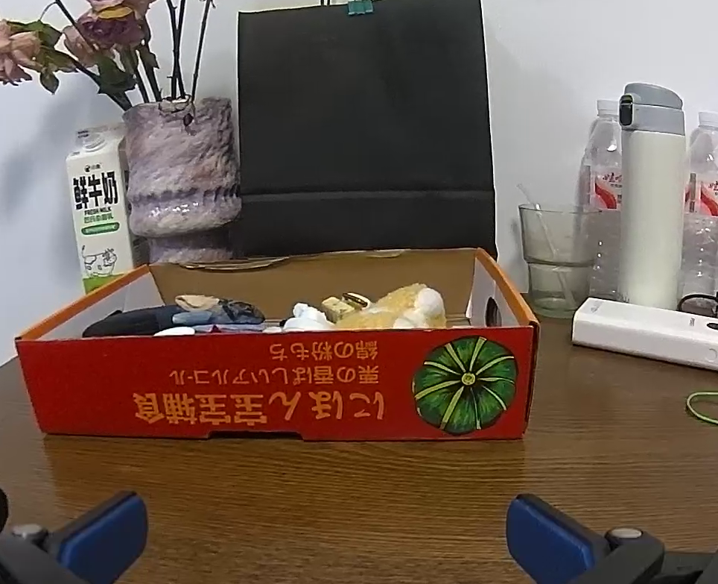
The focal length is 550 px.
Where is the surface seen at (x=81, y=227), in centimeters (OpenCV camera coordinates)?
(-33.3, -8.7, 61.1)

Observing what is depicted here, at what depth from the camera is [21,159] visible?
2.377 ft

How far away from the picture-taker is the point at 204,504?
0.260m

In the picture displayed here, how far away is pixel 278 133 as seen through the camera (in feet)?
1.781

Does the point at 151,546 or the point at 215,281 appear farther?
the point at 215,281

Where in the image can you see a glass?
[550, 257]

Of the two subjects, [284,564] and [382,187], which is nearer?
[284,564]

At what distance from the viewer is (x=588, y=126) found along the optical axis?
0.587 metres

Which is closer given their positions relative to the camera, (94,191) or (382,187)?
(382,187)

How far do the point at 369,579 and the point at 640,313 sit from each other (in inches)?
13.98

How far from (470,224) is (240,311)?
0.245m

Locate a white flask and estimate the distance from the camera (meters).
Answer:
[652,192], 0.453 meters

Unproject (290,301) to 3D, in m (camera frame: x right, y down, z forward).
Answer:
(-0.066, 0.009, 0.533)

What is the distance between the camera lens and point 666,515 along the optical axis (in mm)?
228

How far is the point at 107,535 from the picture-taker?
103 mm

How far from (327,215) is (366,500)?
34.3cm

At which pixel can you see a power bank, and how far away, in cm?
[655, 336], 41.1 cm

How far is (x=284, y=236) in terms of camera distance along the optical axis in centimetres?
56.2

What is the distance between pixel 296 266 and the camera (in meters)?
0.524

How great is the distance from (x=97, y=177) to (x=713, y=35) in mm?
764
